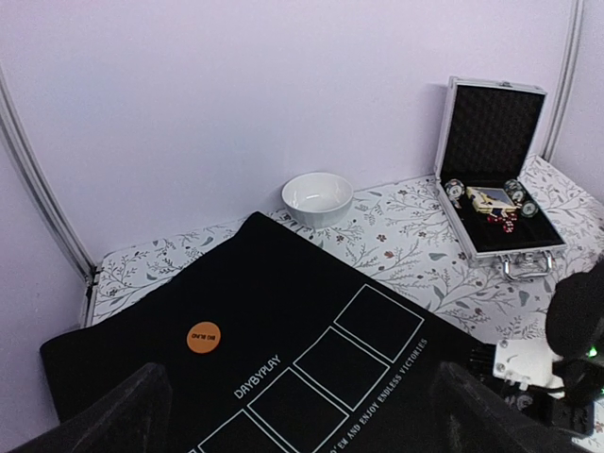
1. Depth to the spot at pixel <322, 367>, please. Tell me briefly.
It's roughly 362 millimeters from the lens.
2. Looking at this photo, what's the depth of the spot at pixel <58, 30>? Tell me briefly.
Roughly 304 millimeters.
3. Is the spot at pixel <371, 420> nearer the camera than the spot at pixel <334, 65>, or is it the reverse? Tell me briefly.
It looks like the spot at pixel <371, 420> is nearer.
